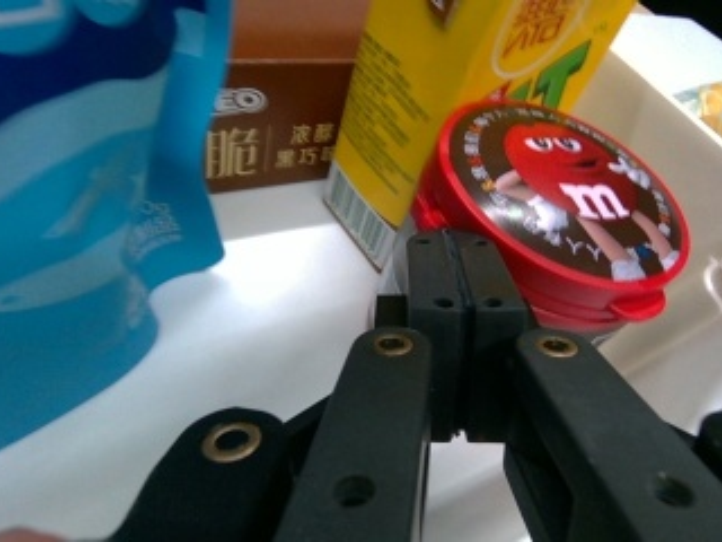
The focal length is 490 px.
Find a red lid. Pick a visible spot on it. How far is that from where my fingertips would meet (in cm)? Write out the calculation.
Where the fingertips would meet: at (456, 280), depth: about 11.2 cm
Red lid: at (533, 181), depth: about 10.1 cm
Ahead = object depth - fingertip depth = 10.1 - 11.2 = -1.1 cm
Right of the fingertips: about 1.5 cm
Down from the fingertips: about -2.0 cm
Distance = sqrt(ahead^2 + right^2 + down^2) = sqrt((-1.1)^2 + 1.5^2 + (-2.0)^2) = 2.7 cm
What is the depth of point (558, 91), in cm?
15.4
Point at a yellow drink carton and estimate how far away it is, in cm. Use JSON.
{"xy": [450, 53], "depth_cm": 11.9}
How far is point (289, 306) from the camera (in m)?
0.158
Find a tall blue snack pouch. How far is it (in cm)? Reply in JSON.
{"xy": [80, 80], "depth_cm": 7.3}
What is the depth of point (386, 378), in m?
0.064
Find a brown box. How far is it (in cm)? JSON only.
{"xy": [278, 107], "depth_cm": 15.8}
